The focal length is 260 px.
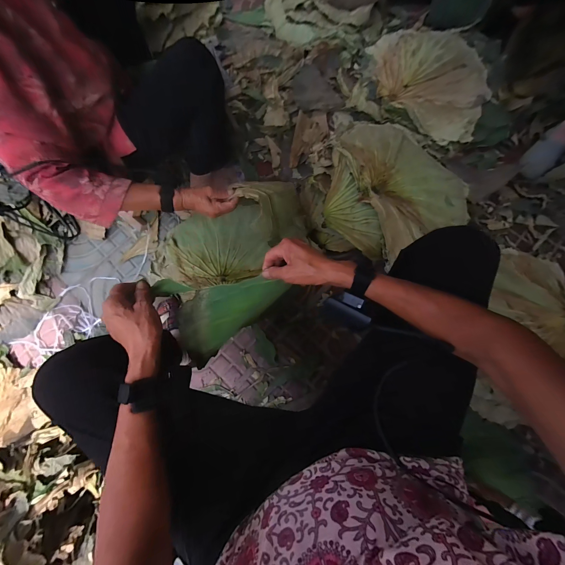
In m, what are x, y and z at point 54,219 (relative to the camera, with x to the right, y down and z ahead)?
(-0.785, -0.219, 0.885)

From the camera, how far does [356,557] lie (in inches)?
9.42

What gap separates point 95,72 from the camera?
0.532 metres

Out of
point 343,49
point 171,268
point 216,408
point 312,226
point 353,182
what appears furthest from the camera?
point 343,49

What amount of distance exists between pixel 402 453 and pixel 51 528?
0.722 meters

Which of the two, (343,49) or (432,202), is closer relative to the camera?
(432,202)

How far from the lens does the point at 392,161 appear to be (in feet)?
2.339

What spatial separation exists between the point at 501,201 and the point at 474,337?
3.016ft

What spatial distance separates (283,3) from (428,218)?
4.009ft

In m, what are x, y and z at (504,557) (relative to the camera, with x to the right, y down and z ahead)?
(0.168, 0.208, 0.194)

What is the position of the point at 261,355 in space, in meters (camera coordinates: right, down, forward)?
(-0.065, 0.225, 0.794)

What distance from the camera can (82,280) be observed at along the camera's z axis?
2.878 feet

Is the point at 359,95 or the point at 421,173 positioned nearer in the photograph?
the point at 421,173

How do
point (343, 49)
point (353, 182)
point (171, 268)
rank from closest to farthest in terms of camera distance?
point (353, 182), point (171, 268), point (343, 49)

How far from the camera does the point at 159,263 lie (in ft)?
2.617

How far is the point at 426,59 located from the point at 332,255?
857 mm

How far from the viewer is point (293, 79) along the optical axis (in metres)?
1.051

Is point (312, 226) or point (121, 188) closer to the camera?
point (121, 188)

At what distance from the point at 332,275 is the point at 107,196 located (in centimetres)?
46.1

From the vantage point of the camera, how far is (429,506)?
281 mm

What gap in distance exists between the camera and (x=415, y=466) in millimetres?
338

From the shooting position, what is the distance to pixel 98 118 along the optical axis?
0.546 m

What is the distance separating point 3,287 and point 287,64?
1328mm
